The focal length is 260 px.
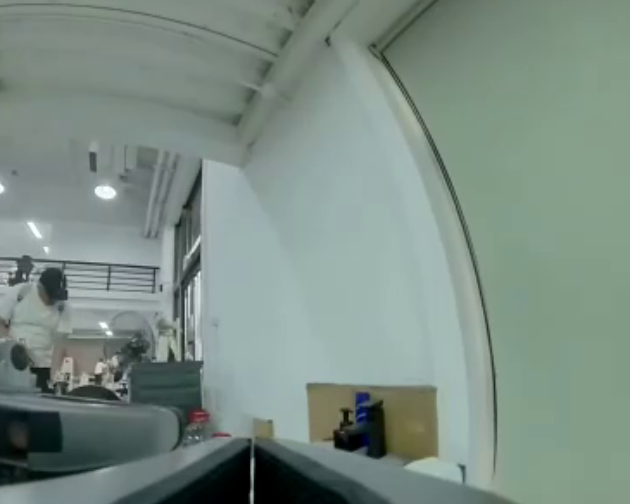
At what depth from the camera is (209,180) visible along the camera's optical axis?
2.960 m

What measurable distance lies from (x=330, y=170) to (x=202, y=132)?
46.08 inches

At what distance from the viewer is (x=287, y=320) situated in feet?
4.294

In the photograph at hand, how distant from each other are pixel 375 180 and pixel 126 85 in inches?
68.09

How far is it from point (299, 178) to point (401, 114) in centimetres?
61.2

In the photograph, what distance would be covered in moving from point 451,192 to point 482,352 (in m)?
0.541

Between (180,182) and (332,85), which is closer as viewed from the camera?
(332,85)

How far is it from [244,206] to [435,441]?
1868 mm

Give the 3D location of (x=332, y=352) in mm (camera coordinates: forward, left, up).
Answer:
(1024, -82, -406)

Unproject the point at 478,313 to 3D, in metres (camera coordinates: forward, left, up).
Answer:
(0.744, -0.500, -0.161)

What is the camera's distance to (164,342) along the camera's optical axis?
1.647m

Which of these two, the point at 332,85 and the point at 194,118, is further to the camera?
the point at 194,118

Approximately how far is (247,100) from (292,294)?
149.3 cm

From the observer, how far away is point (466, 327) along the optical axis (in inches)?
26.66

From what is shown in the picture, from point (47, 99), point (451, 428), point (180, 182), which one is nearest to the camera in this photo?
point (451, 428)

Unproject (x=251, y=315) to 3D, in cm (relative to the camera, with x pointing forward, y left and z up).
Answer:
(164.1, 41.3, -41.0)

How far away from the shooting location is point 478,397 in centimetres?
62.1

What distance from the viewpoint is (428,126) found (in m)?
1.045

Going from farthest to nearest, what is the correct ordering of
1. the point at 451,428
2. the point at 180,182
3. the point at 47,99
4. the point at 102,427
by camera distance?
the point at 180,182 → the point at 47,99 → the point at 451,428 → the point at 102,427

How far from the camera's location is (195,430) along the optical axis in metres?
1.178

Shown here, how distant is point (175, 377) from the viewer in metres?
1.370

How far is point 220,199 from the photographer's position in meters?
2.535

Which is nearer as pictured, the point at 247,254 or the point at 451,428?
the point at 451,428
